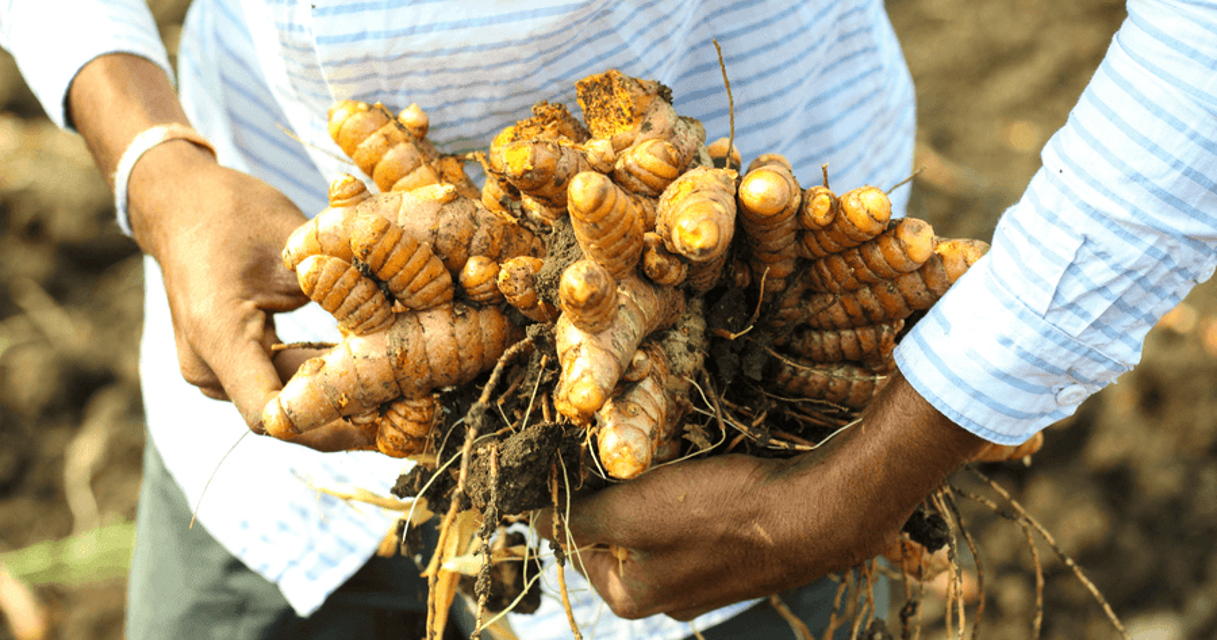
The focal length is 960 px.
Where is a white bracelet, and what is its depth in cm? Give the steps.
Location: (138, 153)
Endpoints: (114, 209), (180, 125)
Span in pixels = √((180 - 114)² + (209 - 125)²) = 107 px
Real span ≈ 6.5 cm
Distance from the camera = focal length × real span / span in pixels = 960 × 6.5 / 107 = 58.3 cm
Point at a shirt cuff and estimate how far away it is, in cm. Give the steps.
Location: (998, 361)
Endpoints: (909, 332), (1090, 394)
Span in pixels = √((1090 - 909)² + (394 - 332)²) = 191 px
Real span ≈ 8.6 cm
Distance from the camera = focal length × real span / span in pixels = 960 × 8.6 / 191 = 43.2 cm
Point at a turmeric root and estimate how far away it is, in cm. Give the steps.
Location: (390, 366)
Endpoints: (263, 414), (509, 322)
Span in pixels = √((509 - 263)² + (414 - 322)²) = 263 px
Real span ≈ 12.5 cm
Distance from the camera = focal length × real span / span in pixels = 960 × 12.5 / 263 = 45.6 cm
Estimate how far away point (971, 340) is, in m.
0.43
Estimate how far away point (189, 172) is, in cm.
55.8
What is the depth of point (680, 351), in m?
0.47
